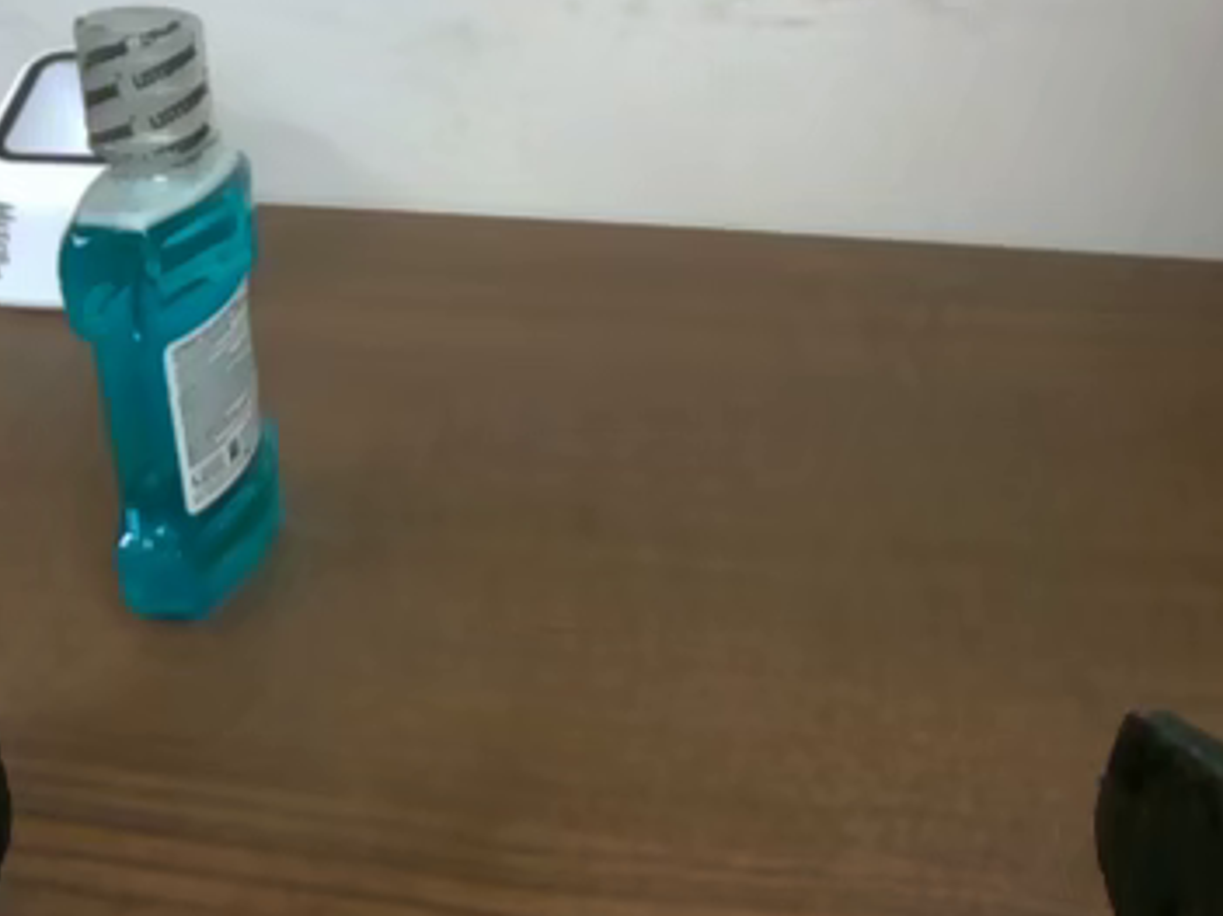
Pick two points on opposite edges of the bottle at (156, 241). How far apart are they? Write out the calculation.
Actual size ≈ 17.6 cm
Edge pixels: (134, 7), (191, 613)
Size in the image = √((191 − 134)² + (613 − 7)²) = 609 px
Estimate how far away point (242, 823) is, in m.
0.29
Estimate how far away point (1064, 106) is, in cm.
58.4
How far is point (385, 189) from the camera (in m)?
0.63
